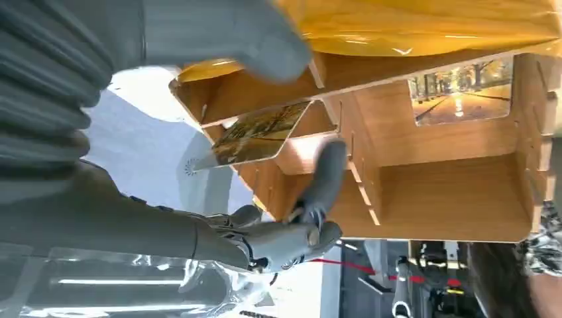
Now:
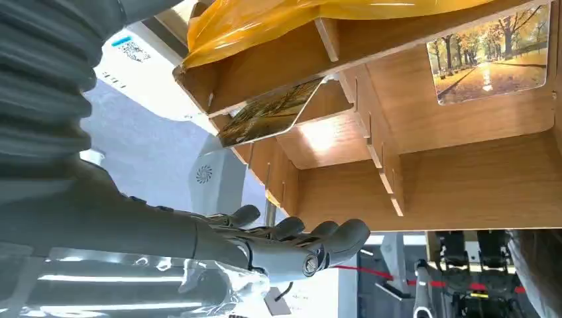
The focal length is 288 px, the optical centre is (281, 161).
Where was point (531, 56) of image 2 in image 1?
[497, 90]
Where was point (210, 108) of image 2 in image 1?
[203, 118]
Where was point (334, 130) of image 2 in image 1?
[320, 141]
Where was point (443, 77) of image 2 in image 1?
[420, 102]
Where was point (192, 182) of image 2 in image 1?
[180, 174]
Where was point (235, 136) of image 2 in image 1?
[227, 154]
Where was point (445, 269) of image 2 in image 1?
[424, 266]
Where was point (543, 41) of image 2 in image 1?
[507, 78]
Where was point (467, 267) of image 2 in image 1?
[445, 264]
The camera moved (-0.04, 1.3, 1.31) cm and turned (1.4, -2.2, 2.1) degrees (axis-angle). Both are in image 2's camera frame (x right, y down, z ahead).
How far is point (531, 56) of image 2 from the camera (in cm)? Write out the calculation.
Same point in image 1: (497, 90)
Lens distortion: small
With the camera's turn undone = (497, 90) rotated by (-1.4, 2.2, -2.1) degrees = (511, 87)
Parallax in y = 87 - 56 = 31 px
Pixels from centre = 87 - 161 = -74 px
Depth = (focal length * move down - pixels from centre * move ahead) / parallax = (288 * 1.3 - (-74) * 1.31) / 31 = (374.4 - (-96.94)) / 31 = 471.34 / 31 = 15.2 cm
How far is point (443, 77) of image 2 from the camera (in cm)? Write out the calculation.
Same point in image 1: (420, 102)
Lens distortion: small
With the camera's turn undone = (420, 102) rotated by (-1.4, 2.2, -2.1) degrees = (431, 103)
Parallax in y = 103 - 77 = 26 px
Pixels from centre = 103 - 161 = -58 px
Depth = (focal length * move down - pixels from centre * move ahead) / parallax = (288 * 1.3 - (-58) * 1.31) / 26 = (374.4 - (-75.98)) / 26 = 450.38 / 26 = 17.3 cm
